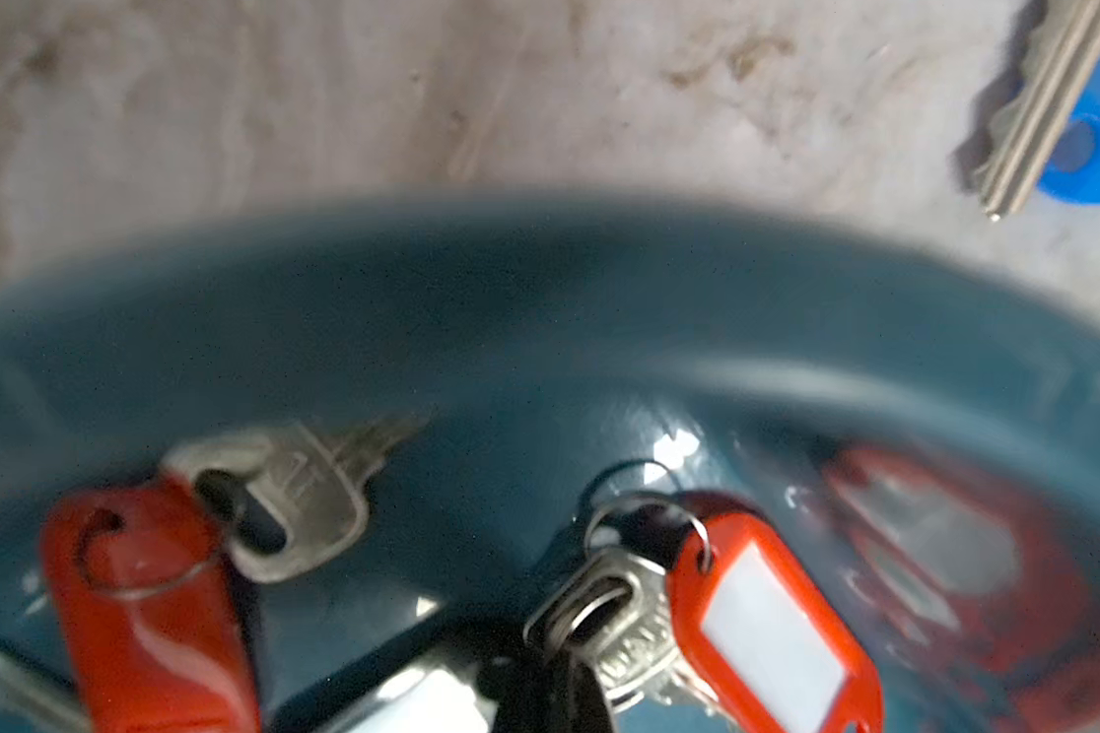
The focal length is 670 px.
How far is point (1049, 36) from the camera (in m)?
0.080
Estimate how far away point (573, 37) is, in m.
0.076
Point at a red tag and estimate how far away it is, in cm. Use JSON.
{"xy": [130, 544], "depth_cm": 8.4}
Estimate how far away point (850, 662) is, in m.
0.101
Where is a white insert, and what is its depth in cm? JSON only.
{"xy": [755, 623], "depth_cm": 9.5}
